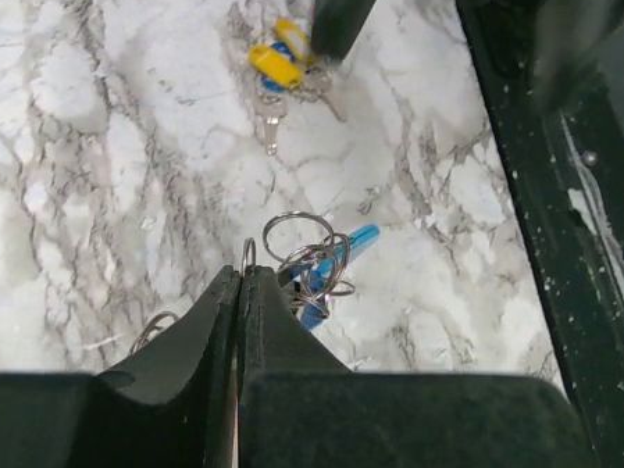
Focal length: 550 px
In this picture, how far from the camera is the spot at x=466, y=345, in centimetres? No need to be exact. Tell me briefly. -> From the viewpoint of this photo, the spot at x=466, y=345 is 38 cm away.
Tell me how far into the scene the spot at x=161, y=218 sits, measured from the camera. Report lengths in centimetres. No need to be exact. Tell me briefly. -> In this image, the depth of the spot at x=161, y=218 is roughly 35 cm.
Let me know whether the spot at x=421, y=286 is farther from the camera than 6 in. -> yes
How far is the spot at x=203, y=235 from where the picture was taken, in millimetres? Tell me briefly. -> Seen from the camera, the spot at x=203, y=235 lies at a depth of 353 mm.
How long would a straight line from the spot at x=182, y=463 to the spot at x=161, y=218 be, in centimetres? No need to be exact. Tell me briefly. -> Measured in 3D, the distance from the spot at x=182, y=463 to the spot at x=161, y=218 is 31 cm.
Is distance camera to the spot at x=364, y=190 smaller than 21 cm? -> no
